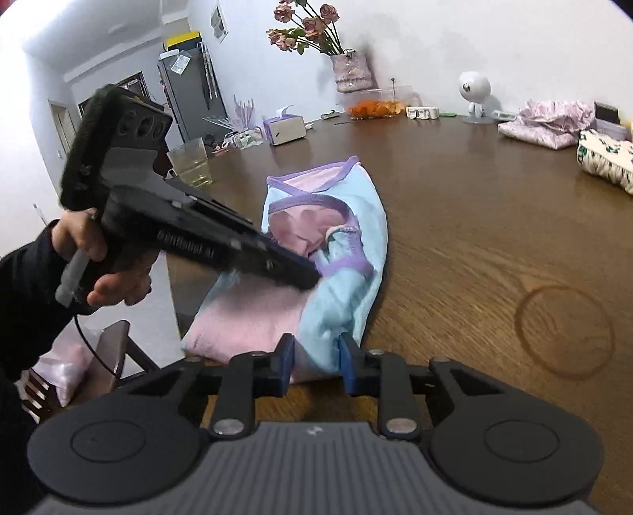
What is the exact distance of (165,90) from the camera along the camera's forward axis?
2.495 meters

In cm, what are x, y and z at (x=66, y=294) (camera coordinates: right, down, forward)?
(-20.6, 1.8, 17.4)

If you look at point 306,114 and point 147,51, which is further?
point 147,51

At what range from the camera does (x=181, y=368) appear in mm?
80

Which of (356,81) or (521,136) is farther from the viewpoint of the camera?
(356,81)

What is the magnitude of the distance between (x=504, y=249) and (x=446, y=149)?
300 mm

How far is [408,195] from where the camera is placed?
320 millimetres

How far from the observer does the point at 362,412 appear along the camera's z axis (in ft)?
0.453

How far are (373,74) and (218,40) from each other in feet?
6.855

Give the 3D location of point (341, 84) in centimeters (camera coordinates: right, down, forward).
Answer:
(7.9, -66.2, 89.5)

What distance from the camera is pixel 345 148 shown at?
561 millimetres

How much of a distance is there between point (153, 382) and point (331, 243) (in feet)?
0.554

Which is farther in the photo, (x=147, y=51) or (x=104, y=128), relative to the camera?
(x=147, y=51)

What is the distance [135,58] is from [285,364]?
16.316ft

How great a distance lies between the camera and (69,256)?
0.174m

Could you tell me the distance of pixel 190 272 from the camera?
304mm

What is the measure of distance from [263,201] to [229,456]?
1.320 ft

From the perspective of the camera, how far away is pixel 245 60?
176.0 centimetres

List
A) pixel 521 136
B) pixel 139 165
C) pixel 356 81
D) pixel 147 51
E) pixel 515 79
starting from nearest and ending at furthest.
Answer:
pixel 139 165
pixel 521 136
pixel 515 79
pixel 356 81
pixel 147 51

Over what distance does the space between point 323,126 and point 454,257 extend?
791 millimetres

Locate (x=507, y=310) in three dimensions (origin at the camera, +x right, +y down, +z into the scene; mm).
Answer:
(121, 25, 161)

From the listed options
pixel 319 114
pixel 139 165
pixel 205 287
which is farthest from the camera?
pixel 319 114

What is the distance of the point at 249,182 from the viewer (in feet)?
1.718
